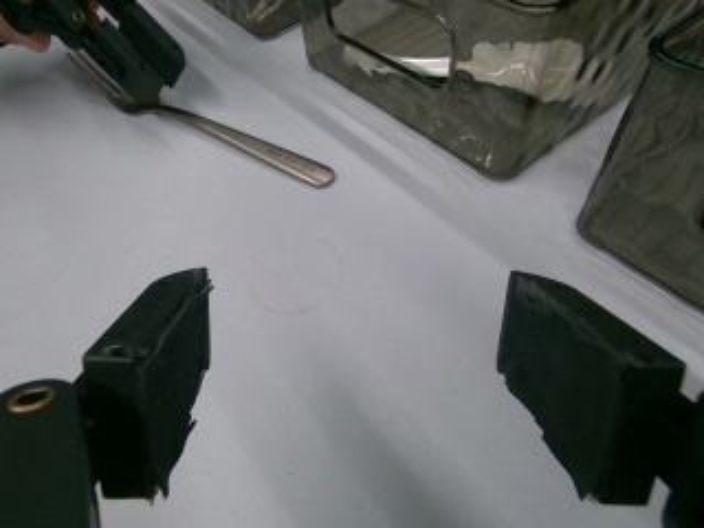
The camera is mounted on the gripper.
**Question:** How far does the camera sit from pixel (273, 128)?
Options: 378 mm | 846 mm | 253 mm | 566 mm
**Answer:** 253 mm

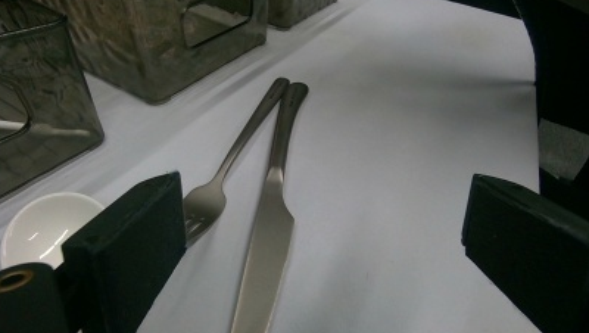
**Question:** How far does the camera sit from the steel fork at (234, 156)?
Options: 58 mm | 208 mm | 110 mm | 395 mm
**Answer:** 208 mm

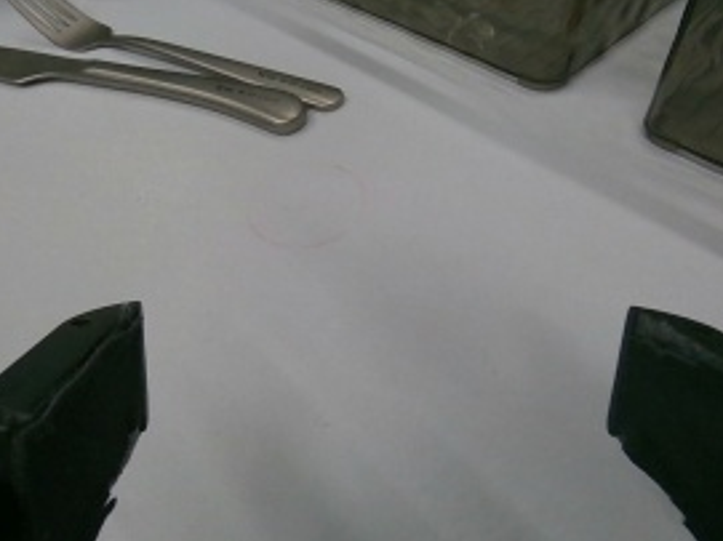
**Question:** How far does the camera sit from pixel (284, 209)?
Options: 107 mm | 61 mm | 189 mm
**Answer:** 189 mm

